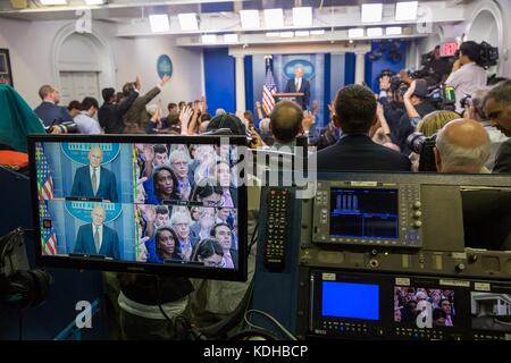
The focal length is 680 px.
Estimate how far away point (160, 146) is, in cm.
172.8
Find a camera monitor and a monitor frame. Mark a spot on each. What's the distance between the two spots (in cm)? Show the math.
Camera monitor: pixel (141, 203), depth ≈ 176.0 cm
Monitor frame: pixel (126, 263), depth ≈ 179.6 cm
Difference across the image ≈ 16.6 cm
Depth difference = 179.6 − 176.0 = 3.6 cm
Distance = √(difference across the image² + depth difference²) = √(16.6² + 3.6²) = 17.0 cm
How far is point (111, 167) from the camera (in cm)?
176.5
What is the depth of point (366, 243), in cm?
165.1
